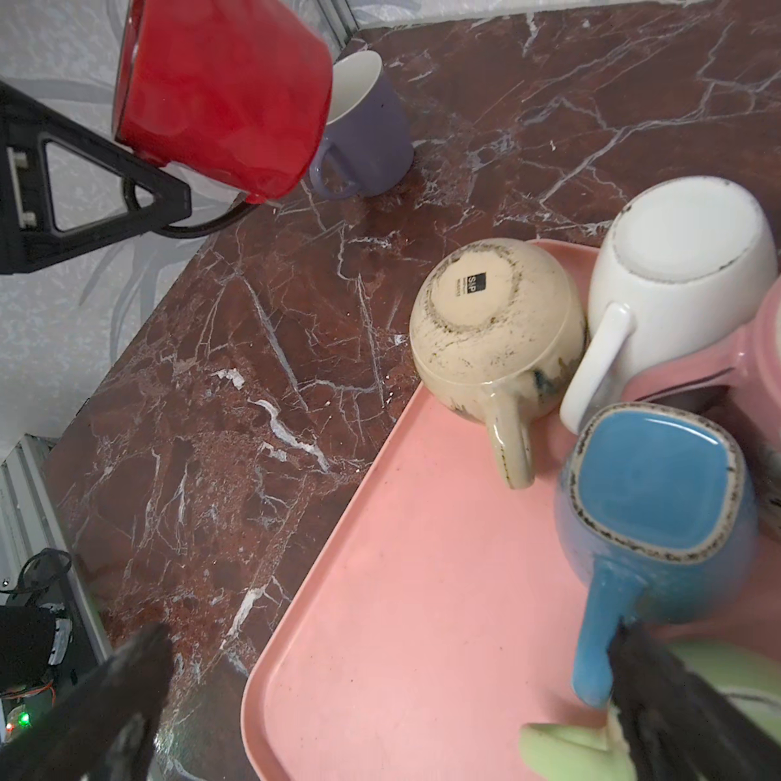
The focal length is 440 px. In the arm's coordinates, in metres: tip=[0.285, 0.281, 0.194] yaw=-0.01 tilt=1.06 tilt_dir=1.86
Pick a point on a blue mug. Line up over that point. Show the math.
Blue mug: at (656, 513)
Going straight down, the gripper lands at: (538, 653)
Error right in the image ≈ 0.064 m
Error up in the image ≈ 0.037 m
Image right, in the arm's axes = (cos(yaw), sin(yaw)) = (cos(-0.01), sin(-0.01)) = (1.000, -0.010)
Image up, in the arm's axes = (-sin(yaw), cos(yaw)) = (0.010, 1.000)
Move = error right × image right + error up × image up = 0.064 × (1.000, -0.010) + 0.037 × (0.010, 1.000) = (0.064, 0.036) m
Goal = tip + move = (0.285, 0.281) + (0.064, 0.036) = (0.349, 0.317) m
Length of the move = √(0.064² + 0.036²) = 0.073 m
Already lined up (within 0.02 m)? 0.073 ≥ 0.02, so no
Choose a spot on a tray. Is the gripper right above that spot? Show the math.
Tray: at (422, 649)
Going straight down, the gripper lands at: (538, 653)
Error right in the image ≈ -0.068 m
Error up in the image ≈ 0.003 m
Image right, in the arm's axes = (cos(yaw), sin(yaw)) = (cos(-0.01), sin(-0.01)) = (1.000, -0.010)
Image up, in the arm's axes = (-sin(yaw), cos(yaw)) = (0.010, 1.000)
Move = error right × image right + error up × image up = -0.068 × (1.000, -0.010) + 0.003 × (0.010, 1.000) = (-0.068, 0.004) m
Goal = tip + move = (0.285, 0.281) + (-0.068, 0.004) = (0.217, 0.285) m
Length of the move = √((-0.068)² + 0.004²) = 0.068 m
Lined up (within 0.02 m)? 0.068 ≥ 0.02, so no
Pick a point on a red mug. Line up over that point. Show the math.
Red mug: at (226, 69)
Going straight down, the gripper lands at: (538, 653)
Error right in the image ≈ -0.053 m
Error up in the image ≈ 0.200 m
Image right, in the arm's axes = (cos(yaw), sin(yaw)) = (cos(-0.01), sin(-0.01)) = (1.000, -0.010)
Image up, in the arm's axes = (-sin(yaw), cos(yaw)) = (0.010, 1.000)
Move = error right × image right + error up × image up = -0.053 × (1.000, -0.010) + 0.200 × (0.010, 1.000) = (-0.051, 0.201) m
Goal = tip + move = (0.285, 0.281) + (-0.051, 0.201) = (0.234, 0.482) m
Length of the move = √((-0.051)² + 0.201²) = 0.207 m
Already lined up (within 0.02 m)? 0.207 ≥ 0.02, so no
